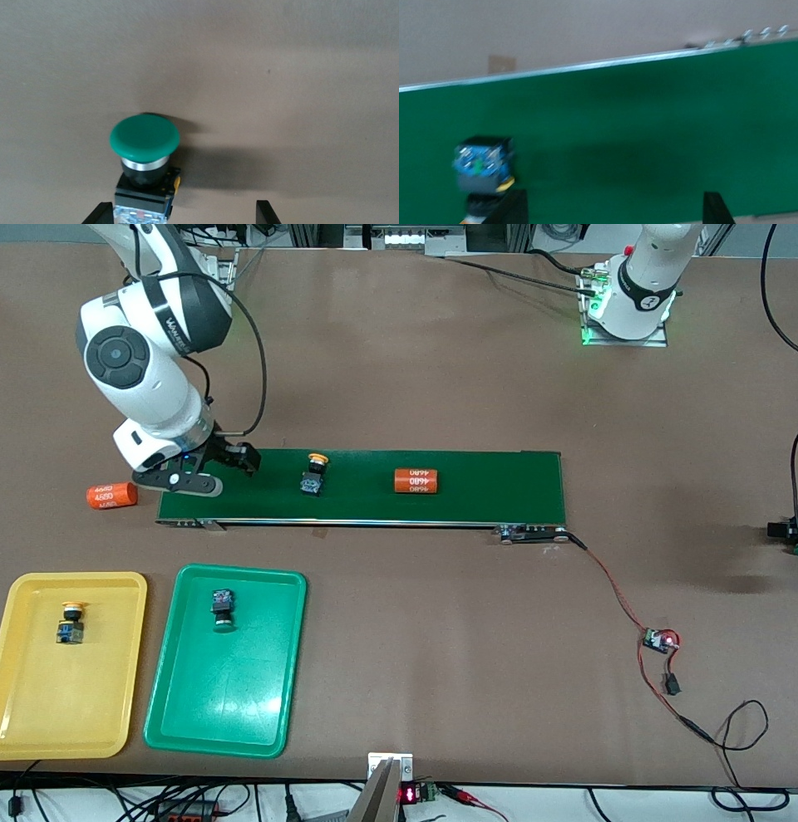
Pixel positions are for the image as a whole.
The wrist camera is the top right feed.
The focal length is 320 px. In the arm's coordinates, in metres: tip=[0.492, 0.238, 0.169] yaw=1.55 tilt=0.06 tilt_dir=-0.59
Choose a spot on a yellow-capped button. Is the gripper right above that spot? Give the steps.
Yellow-capped button: pixel (480, 167)
Going straight down, the gripper lands at: (629, 135)
Error right in the image ≈ -0.120 m
Error up in the image ≈ -0.020 m
Image right, in the arm's axes = (cos(yaw), sin(yaw)) = (cos(1.55), sin(1.55)) = (0.021, 1.000)
Image up, in the arm's axes = (-sin(yaw), cos(yaw)) = (-1.000, 0.021)
Move = error right × image right + error up × image up = -0.120 × (0.021, 1.000) + (-0.020) × (-1.000, 0.021) = (0.017, -0.120) m
New position = tip + move = (0.492, 0.238) + (0.017, -0.120) = (0.509, 0.118) m
Distance to move = √(0.017² + (-0.120)²) = 0.121 m
Lined up (within 0.02 m)? 0.121 ≥ 0.02, so no
